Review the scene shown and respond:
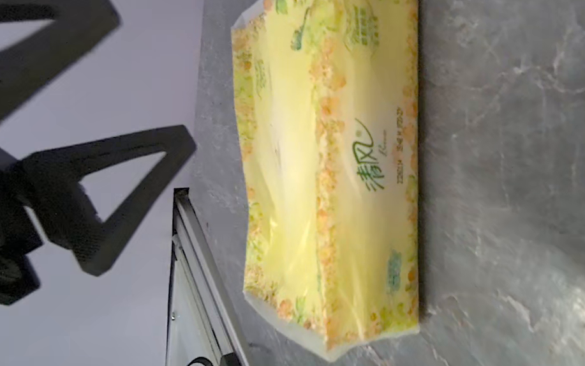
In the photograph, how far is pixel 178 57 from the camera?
0.465 metres

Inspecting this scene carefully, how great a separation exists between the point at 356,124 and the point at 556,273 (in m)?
0.074

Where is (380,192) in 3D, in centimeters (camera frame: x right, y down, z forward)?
(3.0, 0.3, 14.3)

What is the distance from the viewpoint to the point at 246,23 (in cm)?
20.5

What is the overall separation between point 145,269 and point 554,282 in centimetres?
52.9

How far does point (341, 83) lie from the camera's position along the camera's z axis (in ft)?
0.453

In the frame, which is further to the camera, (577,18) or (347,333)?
(347,333)

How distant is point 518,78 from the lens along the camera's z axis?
11.1cm

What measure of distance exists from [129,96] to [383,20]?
14.75 inches

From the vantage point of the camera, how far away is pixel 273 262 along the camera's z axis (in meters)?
0.183

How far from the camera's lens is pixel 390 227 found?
5.71 inches

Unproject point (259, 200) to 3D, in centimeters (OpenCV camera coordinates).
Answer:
(-1.2, 0.7, 19.7)

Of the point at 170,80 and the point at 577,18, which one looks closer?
the point at 577,18

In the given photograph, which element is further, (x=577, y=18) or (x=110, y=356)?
(x=110, y=356)

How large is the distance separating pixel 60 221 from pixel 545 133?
23.4cm

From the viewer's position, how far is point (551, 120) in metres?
0.102

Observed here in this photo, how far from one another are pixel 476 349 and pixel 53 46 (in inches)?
6.42

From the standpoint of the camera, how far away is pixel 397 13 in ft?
0.473

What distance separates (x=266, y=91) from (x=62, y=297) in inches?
18.28

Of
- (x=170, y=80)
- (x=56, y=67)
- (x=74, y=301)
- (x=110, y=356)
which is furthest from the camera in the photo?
(x=110, y=356)

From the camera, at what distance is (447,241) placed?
0.142 metres

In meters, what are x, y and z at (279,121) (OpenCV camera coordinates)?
(-0.004, -0.022, 0.170)

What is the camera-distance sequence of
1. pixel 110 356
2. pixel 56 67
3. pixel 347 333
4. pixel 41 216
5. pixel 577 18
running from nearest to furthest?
pixel 577 18, pixel 347 333, pixel 56 67, pixel 41 216, pixel 110 356
